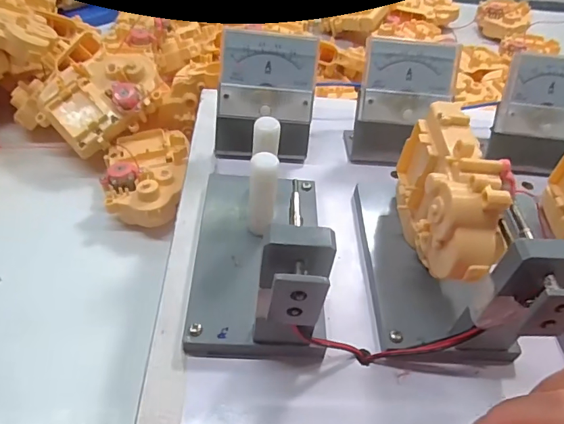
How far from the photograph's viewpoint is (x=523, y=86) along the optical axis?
320mm

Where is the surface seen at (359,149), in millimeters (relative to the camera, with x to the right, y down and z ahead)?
(56, -45, 328)

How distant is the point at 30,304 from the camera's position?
0.308 m

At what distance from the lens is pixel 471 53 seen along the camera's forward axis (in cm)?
57.1

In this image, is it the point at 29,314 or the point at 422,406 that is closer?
the point at 422,406

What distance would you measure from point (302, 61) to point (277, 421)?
0.217m

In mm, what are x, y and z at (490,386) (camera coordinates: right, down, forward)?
(102, 86, 224)

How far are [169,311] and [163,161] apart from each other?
17.0 centimetres

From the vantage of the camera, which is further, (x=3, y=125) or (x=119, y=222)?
(x=3, y=125)

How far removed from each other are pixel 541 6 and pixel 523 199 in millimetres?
680

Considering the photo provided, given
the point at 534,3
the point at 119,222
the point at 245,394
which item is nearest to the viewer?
the point at 245,394

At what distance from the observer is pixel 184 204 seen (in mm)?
289

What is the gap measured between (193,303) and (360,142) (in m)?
0.170

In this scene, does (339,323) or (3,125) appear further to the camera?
(3,125)

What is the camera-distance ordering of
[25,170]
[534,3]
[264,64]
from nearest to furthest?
[264,64] → [25,170] → [534,3]

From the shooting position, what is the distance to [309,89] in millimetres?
307

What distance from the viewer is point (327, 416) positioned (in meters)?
0.207

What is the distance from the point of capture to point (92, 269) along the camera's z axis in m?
0.332

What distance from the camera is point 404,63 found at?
12.28 inches

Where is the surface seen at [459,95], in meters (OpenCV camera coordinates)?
(0.194, -0.127, 0.498)

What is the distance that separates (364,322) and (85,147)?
26.8 centimetres

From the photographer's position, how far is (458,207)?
201 millimetres
